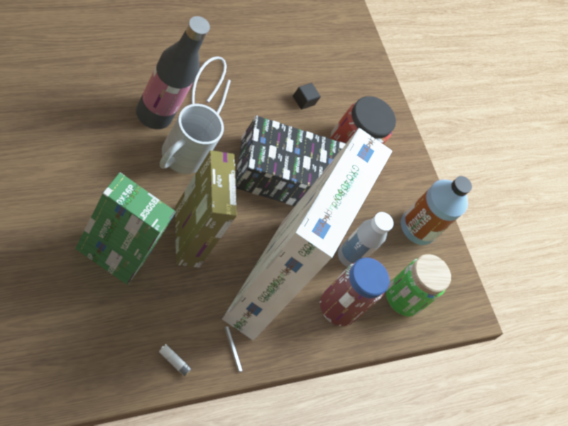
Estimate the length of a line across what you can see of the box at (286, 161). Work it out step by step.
Physical size: about 11.8 cm
Edges: (274, 200), (297, 129)
Apparent size = sqrt((297 - 274)^2 + (200 - 129)^2) = 75 px
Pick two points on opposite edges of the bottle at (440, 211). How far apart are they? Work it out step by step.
Physical size: about 6.5 cm
Edges: (423, 194), (452, 223)
Apparent size = sqrt((452 - 423)^2 + (223 - 194)^2) = 41 px
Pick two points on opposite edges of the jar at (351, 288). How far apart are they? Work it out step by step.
Physical size: about 6.2 cm
Edges: (339, 276), (369, 306)
Apparent size = sqrt((369 - 339)^2 + (306 - 276)^2) = 42 px
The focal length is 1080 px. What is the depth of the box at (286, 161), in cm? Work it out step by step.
Distance = focal length * physical size / apparent size = 1080 * 11.8 / 75 = 169.9 cm
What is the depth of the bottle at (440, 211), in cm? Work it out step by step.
Distance = focal length * physical size / apparent size = 1080 * 6.5 / 41 = 171.2 cm
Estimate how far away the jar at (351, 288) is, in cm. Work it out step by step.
Distance = focal length * physical size / apparent size = 1080 * 6.2 / 42 = 159.4 cm
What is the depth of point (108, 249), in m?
1.502
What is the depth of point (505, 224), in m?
2.921
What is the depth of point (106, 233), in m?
1.475
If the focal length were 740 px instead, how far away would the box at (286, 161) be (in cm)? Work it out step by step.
Distance = focal length * physical size / apparent size = 740 * 11.8 / 75 = 116.4 cm
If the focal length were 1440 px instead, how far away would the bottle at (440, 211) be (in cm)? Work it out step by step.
Distance = focal length * physical size / apparent size = 1440 * 6.5 / 41 = 228.3 cm
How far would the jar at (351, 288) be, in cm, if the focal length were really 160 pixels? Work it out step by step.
Distance = focal length * physical size / apparent size = 160 * 6.2 / 42 = 23.6 cm
